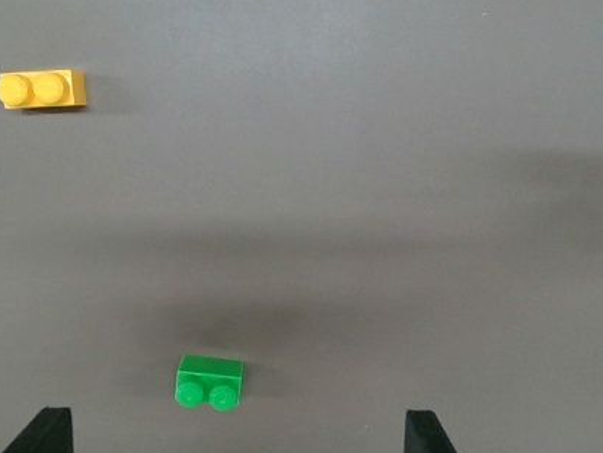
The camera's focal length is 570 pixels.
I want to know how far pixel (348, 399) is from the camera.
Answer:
Estimated at 23.8 inches.
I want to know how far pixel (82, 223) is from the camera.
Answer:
Estimated at 21.5 inches.
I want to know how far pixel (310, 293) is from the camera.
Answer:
Estimated at 22.7 inches.
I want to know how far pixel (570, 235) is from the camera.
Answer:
Estimated at 23.0 inches.
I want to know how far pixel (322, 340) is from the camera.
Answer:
Estimated at 23.2 inches.
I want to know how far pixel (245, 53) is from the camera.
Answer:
Estimated at 20.6 inches.
